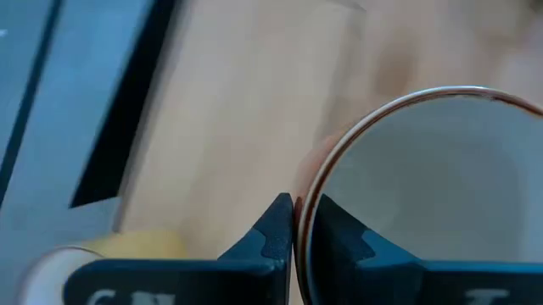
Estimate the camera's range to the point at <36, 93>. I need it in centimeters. Maybe 123.9 centimeters.
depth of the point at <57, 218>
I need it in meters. 1.201 meters.
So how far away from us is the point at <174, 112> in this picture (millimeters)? Around 322 millimeters.
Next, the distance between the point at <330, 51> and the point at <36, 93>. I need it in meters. roughly 1.486 meters
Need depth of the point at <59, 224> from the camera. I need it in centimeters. It's about 119.8 centimeters away.
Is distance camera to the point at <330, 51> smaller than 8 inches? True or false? False.
